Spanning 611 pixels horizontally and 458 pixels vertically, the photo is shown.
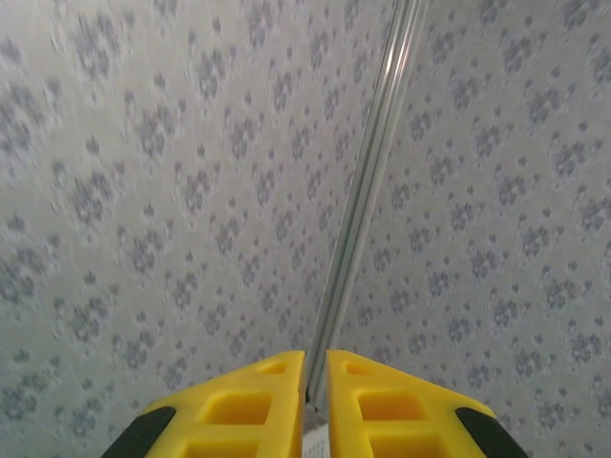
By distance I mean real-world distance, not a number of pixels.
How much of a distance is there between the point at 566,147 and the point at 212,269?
0.532 meters

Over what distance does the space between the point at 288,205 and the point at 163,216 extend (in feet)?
0.713

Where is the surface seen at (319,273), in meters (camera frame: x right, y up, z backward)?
(0.018, -0.086, -0.740)

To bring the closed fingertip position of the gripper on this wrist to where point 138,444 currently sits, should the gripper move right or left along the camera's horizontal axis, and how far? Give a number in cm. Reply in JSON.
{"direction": "left", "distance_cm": 2.6}

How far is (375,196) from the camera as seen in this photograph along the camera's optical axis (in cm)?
72.0

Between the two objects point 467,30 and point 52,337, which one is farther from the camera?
point 467,30

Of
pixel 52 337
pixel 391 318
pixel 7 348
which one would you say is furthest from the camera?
pixel 391 318

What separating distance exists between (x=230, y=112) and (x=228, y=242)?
17.1 centimetres

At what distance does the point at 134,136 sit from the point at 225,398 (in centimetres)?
34.0

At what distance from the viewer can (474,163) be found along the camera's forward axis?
2.013ft

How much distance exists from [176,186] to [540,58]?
540 mm

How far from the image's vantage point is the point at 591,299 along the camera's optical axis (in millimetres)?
544

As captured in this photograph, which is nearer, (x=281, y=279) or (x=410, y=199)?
(x=281, y=279)

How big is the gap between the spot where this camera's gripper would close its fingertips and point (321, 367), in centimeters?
80.2

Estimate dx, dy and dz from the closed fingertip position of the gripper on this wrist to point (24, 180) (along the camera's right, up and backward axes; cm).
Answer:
(-22.8, 7.4, -20.1)

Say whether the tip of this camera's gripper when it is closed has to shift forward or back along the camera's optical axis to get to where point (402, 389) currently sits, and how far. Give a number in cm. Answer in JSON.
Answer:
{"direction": "back", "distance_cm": 2.3}

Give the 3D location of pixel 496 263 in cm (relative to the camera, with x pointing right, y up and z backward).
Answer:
(30.8, -5.7, -61.5)

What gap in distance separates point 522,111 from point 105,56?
0.556m

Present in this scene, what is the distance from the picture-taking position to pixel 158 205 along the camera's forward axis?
399 millimetres

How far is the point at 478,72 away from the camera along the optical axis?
1.939ft

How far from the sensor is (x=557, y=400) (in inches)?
23.14

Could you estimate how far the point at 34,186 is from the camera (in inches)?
11.87

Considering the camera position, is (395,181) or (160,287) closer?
(160,287)

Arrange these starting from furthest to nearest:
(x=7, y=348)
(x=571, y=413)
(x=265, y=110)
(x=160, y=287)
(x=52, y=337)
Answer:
(x=571, y=413) → (x=265, y=110) → (x=160, y=287) → (x=52, y=337) → (x=7, y=348)

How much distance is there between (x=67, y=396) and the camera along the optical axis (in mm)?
389

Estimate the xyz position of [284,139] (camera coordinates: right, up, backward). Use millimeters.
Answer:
(-36, 124, -519)

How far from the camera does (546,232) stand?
22.30 inches
